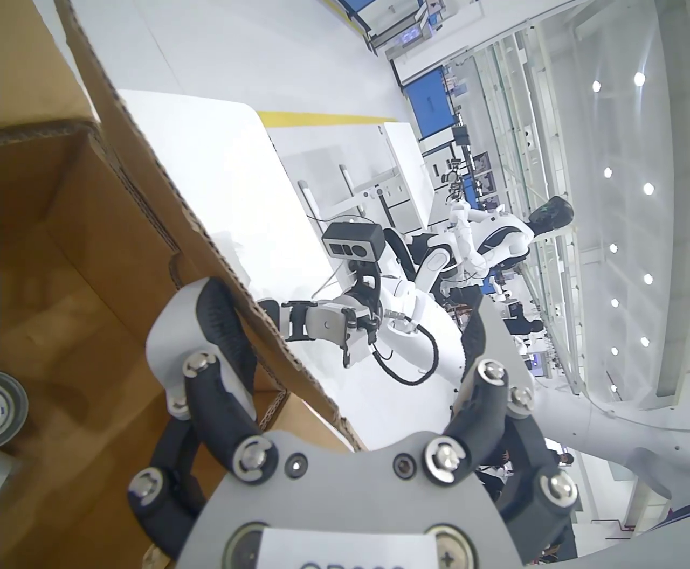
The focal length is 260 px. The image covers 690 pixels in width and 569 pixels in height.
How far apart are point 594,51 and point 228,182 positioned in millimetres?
6692

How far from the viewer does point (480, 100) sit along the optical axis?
5125 mm

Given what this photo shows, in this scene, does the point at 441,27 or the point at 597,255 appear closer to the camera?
the point at 441,27

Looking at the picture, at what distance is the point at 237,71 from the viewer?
4.674ft

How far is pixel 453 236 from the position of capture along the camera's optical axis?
175.8 cm

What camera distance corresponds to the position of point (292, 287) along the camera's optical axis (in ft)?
1.65

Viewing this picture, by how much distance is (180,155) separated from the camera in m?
0.36

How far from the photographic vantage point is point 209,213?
38.1 cm

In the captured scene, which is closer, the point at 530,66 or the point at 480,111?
the point at 530,66

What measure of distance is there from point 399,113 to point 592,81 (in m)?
3.44

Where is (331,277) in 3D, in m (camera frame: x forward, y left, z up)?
(0.622, 0.045, 0.019)

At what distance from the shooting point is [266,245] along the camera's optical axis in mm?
467

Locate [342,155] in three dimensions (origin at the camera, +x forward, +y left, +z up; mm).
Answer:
(2403, 75, 1216)

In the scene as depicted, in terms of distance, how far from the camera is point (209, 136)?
1.343 feet

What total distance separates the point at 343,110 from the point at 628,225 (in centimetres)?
547.0

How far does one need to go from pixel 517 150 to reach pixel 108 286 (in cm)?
669.5

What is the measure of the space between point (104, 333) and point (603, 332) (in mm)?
7436

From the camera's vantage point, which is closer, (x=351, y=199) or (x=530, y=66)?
(x=351, y=199)

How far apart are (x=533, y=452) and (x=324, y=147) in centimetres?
241.1

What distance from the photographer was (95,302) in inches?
8.98

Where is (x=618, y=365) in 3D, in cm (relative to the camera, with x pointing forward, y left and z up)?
(495.2, -556.2, -167.5)

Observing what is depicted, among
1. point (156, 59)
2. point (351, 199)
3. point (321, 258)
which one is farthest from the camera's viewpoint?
point (351, 199)

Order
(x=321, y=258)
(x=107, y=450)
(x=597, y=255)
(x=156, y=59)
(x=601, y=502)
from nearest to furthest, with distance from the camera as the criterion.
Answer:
(x=107, y=450), (x=321, y=258), (x=156, y=59), (x=601, y=502), (x=597, y=255)
